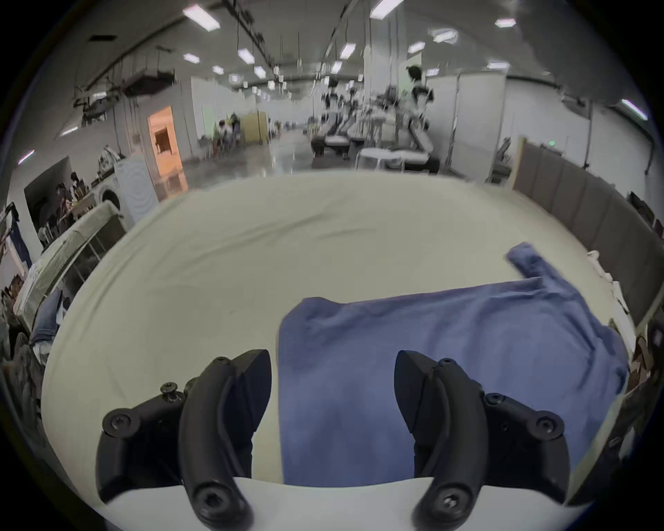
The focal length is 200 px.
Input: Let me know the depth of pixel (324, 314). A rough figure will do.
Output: 0.2 m.
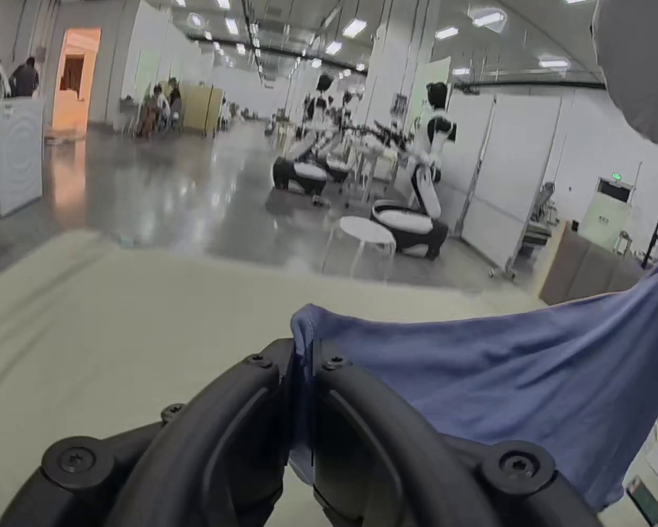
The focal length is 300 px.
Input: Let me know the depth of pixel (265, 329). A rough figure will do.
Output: 0.7 m.
